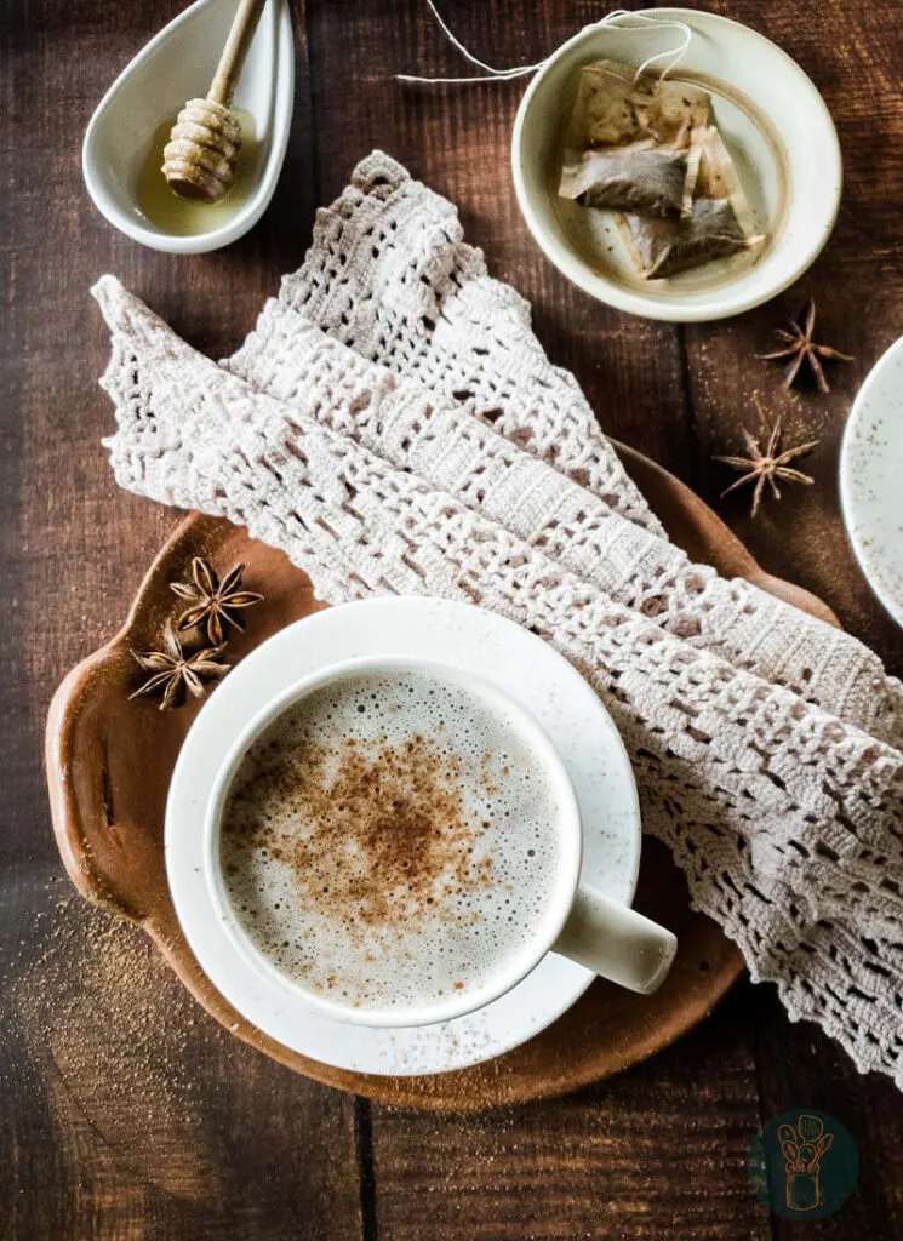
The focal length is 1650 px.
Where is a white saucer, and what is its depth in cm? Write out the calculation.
Location: (485, 662)
Endpoints: (310, 1056), (492, 613)
Apparent size = √((492 − 310)² + (1056 − 613)²) = 479 px
True size ≈ 14.4 cm
Depth = focal length × true size / apparent size = 1650 × 14.4 / 479 = 49.6 cm
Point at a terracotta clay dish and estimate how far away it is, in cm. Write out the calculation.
Location: (147, 750)
Endpoints: (53, 707), (736, 973)
Apparent size = √((736 − 53)² + (973 − 707)²) = 733 px
True size ≈ 23.3 cm
Depth = focal length × true size / apparent size = 1650 × 23.3 / 733 = 52.4 cm
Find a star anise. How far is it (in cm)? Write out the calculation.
Location: (766, 462)
Endpoints: (723, 498), (782, 417)
Apparent size = √((782 − 723)² + (498 − 417)²) = 100 px
True size ≈ 3.3 cm
Depth = focal length × true size / apparent size = 1650 × 3.3 / 100 = 54.5 cm
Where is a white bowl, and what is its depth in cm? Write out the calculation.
Location: (752, 136)
Endpoints: (514, 172), (839, 163)
Apparent size = √((839 − 514)² + (172 − 163)²) = 325 px
True size ≈ 10.8 cm
Depth = focal length × true size / apparent size = 1650 × 10.8 / 325 = 54.8 cm
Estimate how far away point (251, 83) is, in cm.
55.8
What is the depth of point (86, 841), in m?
0.521
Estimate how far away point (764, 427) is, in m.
0.556
